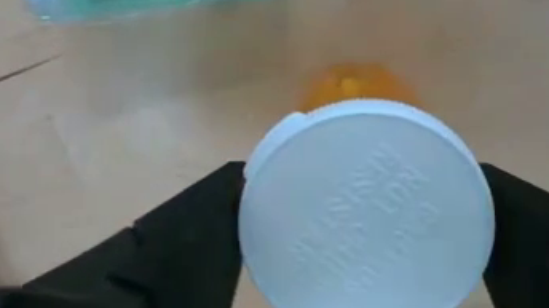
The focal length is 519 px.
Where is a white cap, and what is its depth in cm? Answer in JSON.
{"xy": [364, 226], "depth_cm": 9.3}
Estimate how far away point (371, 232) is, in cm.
9.3
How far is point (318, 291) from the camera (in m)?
0.095
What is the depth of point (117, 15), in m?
0.143
